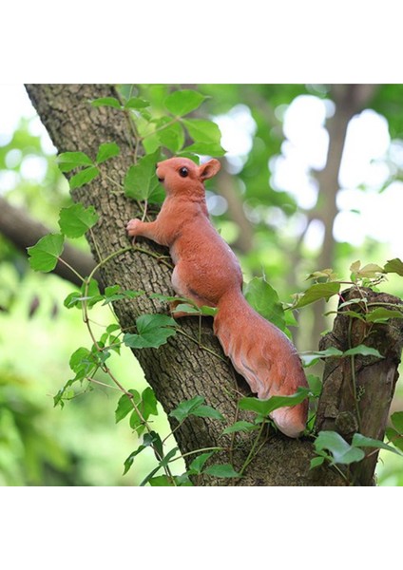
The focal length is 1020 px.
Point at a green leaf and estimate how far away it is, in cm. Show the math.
Pixel: (274, 402)
Edge pixels: (239, 408), (309, 394)
Size in the image = √((309 - 239)² + (408 - 394)²) = 71 px
Physical size ≈ 6.9 cm
Distance = focal length × physical size / size in the image = 1020 × 6.9 / 71 = 99.1 cm
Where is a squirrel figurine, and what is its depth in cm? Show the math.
Pixel: (221, 289)
Edge pixels: (157, 165), (299, 433)
Size in the image = √((299 - 157)² + (433 - 165)²) = 303 px
Physical size ≈ 33.9 cm
Distance = focal length × physical size / size in the image = 1020 × 33.9 / 303 = 114.1 cm
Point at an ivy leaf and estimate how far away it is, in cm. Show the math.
Pixel: (266, 302)
Edge pixels: (250, 280), (290, 335)
Size in the image = √((290 - 250)² + (335 - 280)²) = 68 px
Physical size ≈ 7.9 cm
Distance = focal length × physical size / size in the image = 1020 × 7.9 / 68 = 118.5 cm
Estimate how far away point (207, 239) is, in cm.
116.0
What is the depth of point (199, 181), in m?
1.194
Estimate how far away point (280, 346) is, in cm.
109.7
